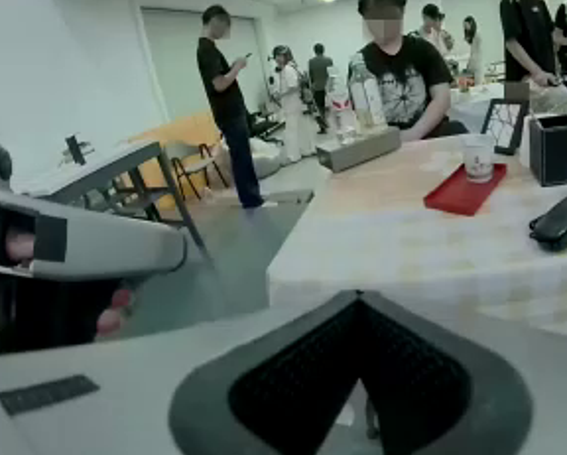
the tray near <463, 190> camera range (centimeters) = 50.4
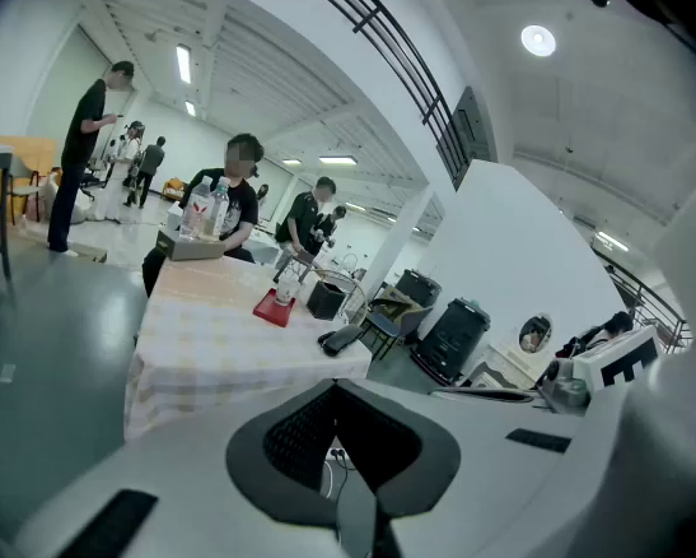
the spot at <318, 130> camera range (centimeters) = 295.5
